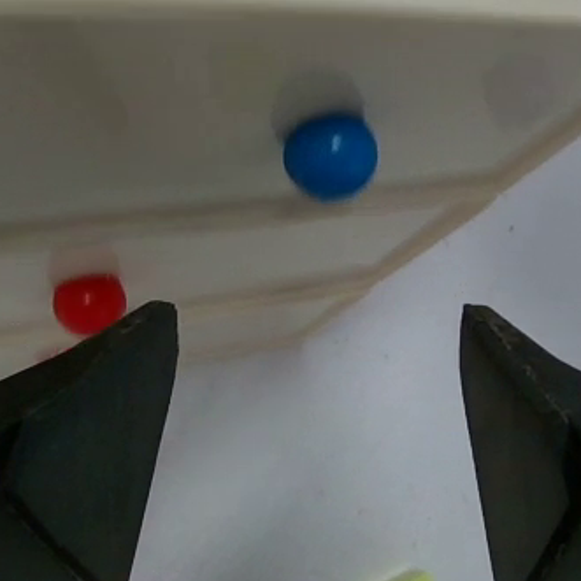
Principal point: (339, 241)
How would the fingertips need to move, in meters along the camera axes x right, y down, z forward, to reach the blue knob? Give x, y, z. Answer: (0.004, -0.034, -0.024)
